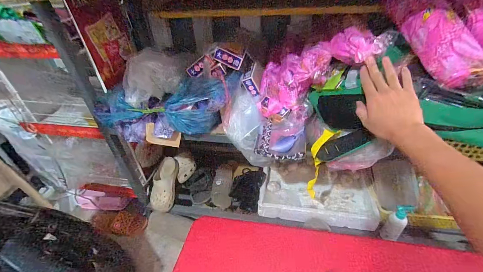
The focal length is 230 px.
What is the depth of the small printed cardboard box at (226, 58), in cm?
67.9
